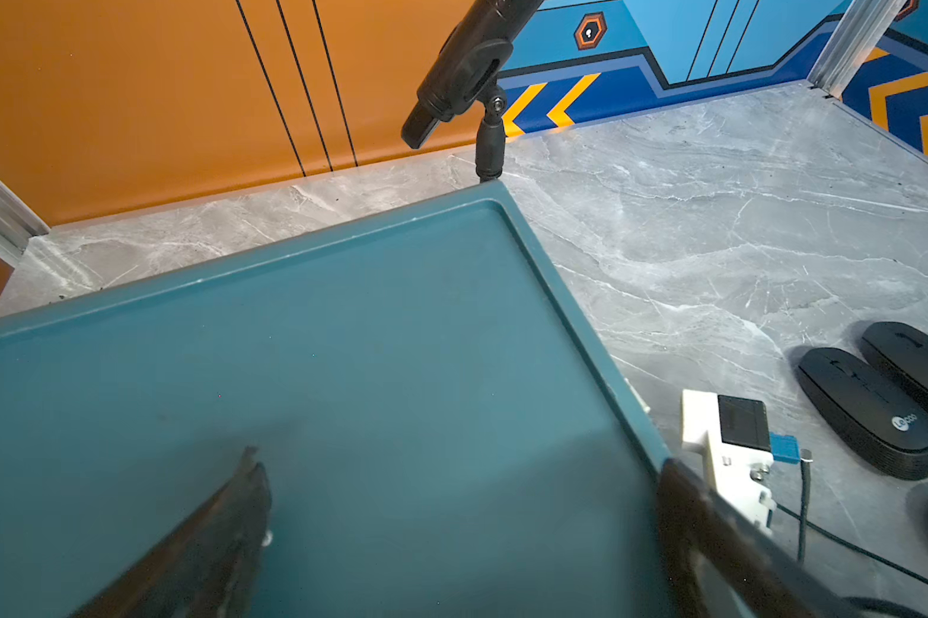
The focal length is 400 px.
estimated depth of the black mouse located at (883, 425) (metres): 0.294
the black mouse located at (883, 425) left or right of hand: right
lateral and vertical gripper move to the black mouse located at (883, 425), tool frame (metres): right by 0.309; down by 0.149
